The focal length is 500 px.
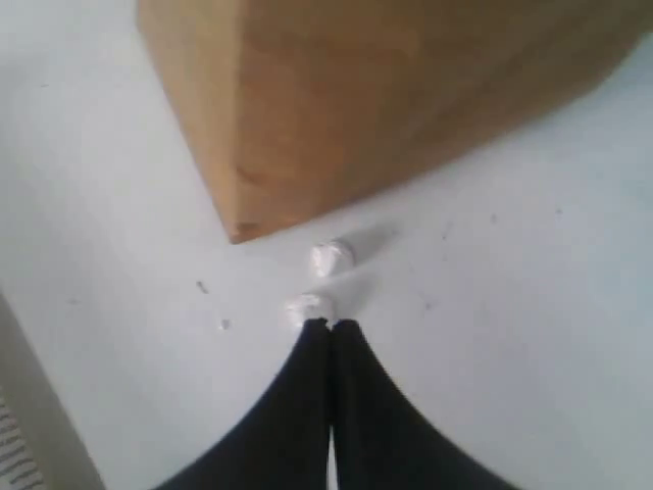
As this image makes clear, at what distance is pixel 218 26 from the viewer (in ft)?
0.395

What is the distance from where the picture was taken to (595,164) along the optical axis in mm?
281

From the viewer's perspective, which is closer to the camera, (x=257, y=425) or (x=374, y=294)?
(x=257, y=425)

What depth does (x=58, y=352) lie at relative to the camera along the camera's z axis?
22.5 cm

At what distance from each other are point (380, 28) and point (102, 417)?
19.4 cm

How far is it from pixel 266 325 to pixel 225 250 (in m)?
0.042

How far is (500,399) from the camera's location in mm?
230

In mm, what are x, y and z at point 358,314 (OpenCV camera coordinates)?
(16, 44, 239)

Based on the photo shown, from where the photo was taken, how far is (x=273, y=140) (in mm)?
151

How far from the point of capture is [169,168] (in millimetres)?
261

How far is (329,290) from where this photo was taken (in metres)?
0.242

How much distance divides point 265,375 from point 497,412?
0.105 m

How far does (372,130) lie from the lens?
0.549ft

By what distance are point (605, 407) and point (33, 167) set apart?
29.8 centimetres

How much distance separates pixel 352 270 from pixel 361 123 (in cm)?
10.3

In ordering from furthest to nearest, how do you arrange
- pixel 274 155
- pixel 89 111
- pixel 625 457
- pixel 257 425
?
1. pixel 89 111
2. pixel 625 457
3. pixel 274 155
4. pixel 257 425

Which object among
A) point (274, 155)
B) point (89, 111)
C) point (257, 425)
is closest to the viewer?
point (257, 425)

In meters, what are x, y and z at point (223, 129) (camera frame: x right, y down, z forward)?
(-0.031, -0.028, 0.153)

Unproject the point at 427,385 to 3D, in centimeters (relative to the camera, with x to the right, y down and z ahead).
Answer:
(4.6, 7.4, 22.9)

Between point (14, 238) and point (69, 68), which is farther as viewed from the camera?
point (69, 68)

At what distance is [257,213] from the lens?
0.203m

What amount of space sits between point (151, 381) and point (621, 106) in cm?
29.6
